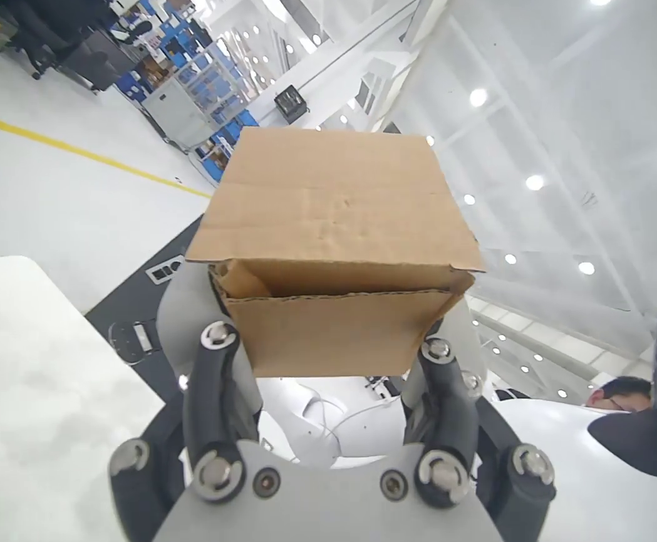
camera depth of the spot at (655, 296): 4.86 m.
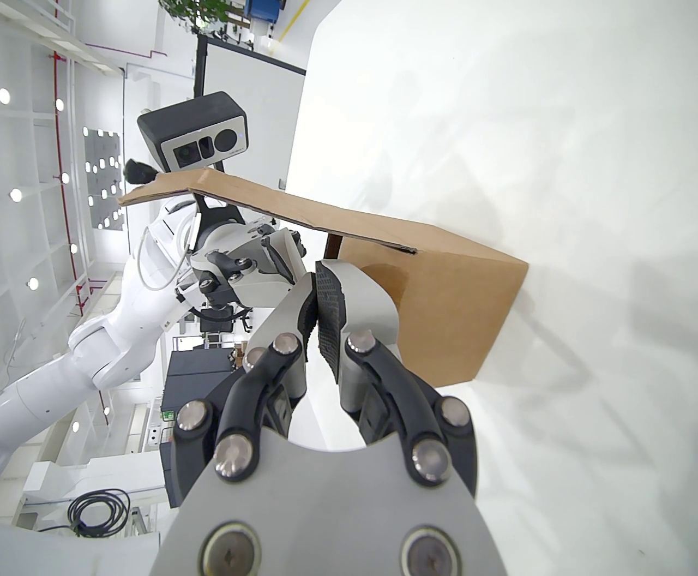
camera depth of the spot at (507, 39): 0.15 m.
